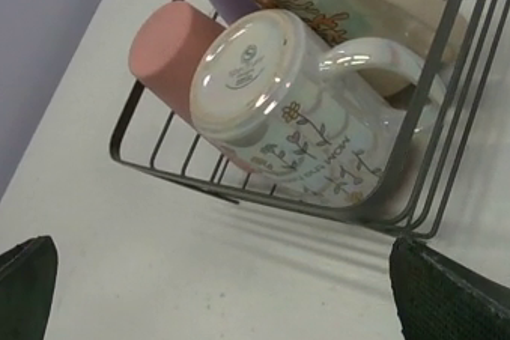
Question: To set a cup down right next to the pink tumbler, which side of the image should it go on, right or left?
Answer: Left

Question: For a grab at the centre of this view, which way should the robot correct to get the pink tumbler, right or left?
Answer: Left

